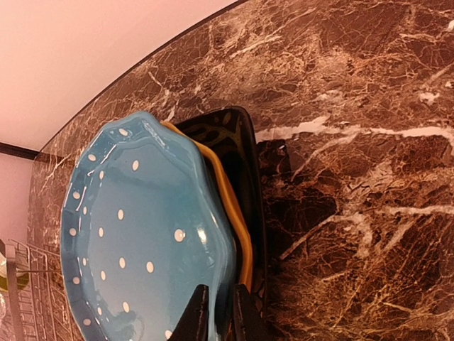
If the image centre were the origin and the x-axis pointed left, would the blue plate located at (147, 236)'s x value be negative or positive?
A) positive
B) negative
A
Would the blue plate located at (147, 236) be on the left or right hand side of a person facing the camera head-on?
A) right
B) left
A
